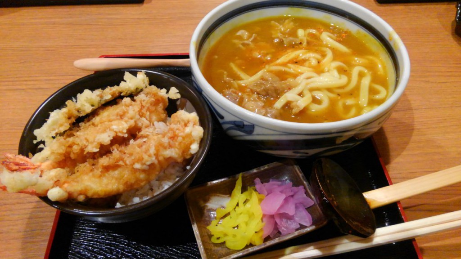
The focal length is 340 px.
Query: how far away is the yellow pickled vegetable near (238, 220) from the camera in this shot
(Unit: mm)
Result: Its depth is about 261 millimeters.
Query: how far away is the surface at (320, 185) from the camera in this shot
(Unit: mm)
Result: Its depth is about 259 millimeters.
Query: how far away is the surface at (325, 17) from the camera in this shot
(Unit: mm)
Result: Its depth is about 364 millimeters.
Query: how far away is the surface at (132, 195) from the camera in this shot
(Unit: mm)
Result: Its depth is about 266 millimeters.
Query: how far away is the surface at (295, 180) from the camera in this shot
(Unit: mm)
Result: Its depth is about 290 millimeters.
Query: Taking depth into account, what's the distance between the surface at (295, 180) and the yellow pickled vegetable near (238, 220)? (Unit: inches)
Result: About 2.4 inches apart.
